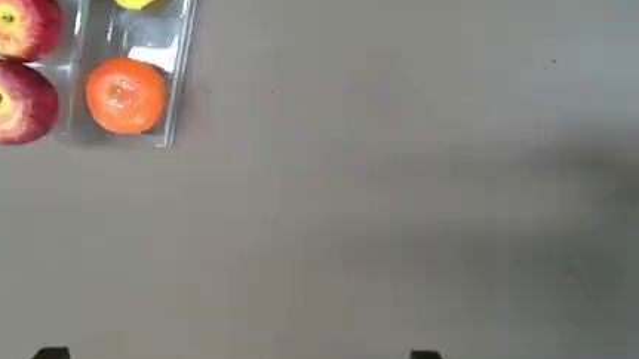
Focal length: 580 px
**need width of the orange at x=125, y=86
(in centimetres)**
7.4 cm

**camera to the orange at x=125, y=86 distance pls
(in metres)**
0.544 m

